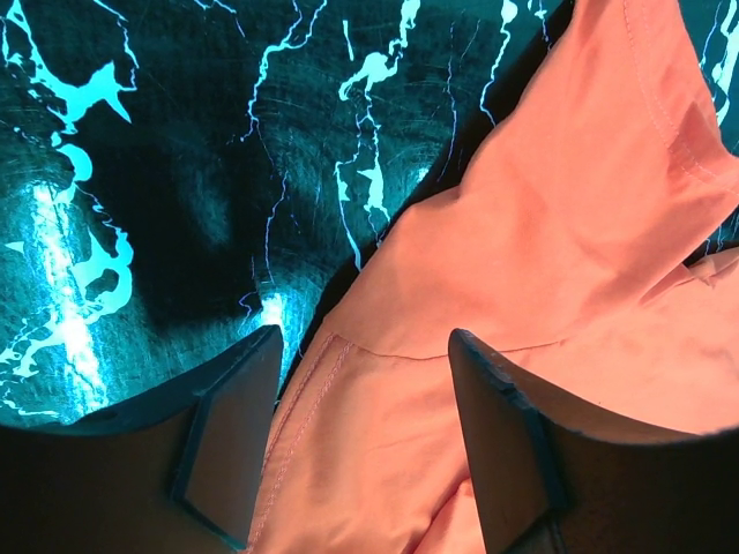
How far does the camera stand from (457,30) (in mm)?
154

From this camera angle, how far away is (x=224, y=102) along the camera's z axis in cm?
13.1

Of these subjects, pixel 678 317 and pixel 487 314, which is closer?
pixel 487 314

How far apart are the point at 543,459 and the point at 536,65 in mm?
154

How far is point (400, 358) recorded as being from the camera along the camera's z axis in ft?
0.605

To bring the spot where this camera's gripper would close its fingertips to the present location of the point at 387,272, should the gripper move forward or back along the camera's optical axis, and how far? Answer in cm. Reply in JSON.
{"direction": "forward", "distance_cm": 2.2}

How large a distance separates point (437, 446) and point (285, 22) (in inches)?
7.56

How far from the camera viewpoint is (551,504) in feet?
0.226

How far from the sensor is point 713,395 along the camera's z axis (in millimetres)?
353

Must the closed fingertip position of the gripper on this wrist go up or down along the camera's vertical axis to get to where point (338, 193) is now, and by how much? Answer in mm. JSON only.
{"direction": "up", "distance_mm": 50}

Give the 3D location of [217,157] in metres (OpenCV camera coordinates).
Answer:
(-0.046, -0.037, 0.135)

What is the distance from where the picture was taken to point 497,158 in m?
0.168

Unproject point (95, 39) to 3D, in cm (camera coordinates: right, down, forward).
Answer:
(-7.0, -6.1, 11.3)

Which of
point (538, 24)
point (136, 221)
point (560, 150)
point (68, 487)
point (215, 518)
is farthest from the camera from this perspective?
point (560, 150)

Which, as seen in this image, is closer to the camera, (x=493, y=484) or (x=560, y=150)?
(x=493, y=484)

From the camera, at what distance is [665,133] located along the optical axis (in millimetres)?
211

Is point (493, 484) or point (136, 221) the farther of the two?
point (136, 221)

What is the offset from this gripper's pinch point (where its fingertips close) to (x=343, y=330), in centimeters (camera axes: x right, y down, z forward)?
(-0.8, -0.1, 1.7)

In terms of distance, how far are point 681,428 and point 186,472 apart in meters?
0.397

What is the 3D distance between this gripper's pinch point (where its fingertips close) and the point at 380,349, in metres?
0.029

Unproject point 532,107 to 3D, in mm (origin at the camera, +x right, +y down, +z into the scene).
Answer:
(60, -64, 166)

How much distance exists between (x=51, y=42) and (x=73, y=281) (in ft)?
0.207

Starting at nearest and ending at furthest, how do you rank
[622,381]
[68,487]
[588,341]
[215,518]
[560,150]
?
[68,487] < [215,518] < [560,150] < [588,341] < [622,381]

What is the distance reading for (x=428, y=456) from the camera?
224 mm

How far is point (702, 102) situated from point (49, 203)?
0.271m

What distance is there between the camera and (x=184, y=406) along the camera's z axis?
0.081 metres

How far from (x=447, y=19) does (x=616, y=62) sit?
79 millimetres
